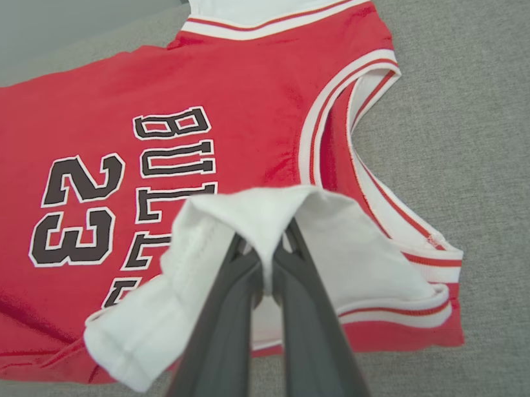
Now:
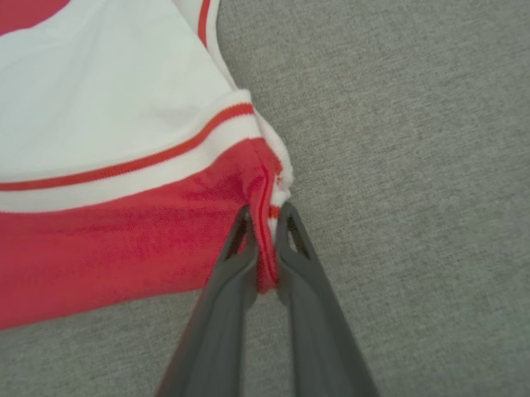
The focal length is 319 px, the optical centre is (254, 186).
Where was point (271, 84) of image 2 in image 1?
[455, 200]
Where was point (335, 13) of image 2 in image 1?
[511, 149]
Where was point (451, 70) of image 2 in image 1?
out of view
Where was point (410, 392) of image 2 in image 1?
out of view
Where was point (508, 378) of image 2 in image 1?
out of view
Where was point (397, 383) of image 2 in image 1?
out of view
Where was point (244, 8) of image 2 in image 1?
[434, 131]
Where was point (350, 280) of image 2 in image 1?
[509, 366]
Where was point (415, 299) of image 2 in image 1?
out of view
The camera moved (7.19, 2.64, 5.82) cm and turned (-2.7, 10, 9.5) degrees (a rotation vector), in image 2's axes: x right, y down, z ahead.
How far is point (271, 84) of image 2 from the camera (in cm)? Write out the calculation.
Match in image 1: (455, 200)
Lens distortion: small
With the camera's turn undone = (455, 200) rotated by (2.7, -10, -9.5) degrees = (383, 158)
Disparity in x = 383 - 271 = 112 px
Pixels from centre = 383 - 254 = 129 px
Depth = (focal length * move right - pixels from centre * move ahead) / disparity = (319 * 7.19 - 129 * 5.82) / 112 = (2293.61 - 750.78) / 112 = 1542.83 / 112 = 13.8 cm
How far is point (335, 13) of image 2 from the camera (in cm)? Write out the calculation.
Match in image 1: (511, 149)
Lens distortion: too large to triangulate
Depth: about 14.3 cm
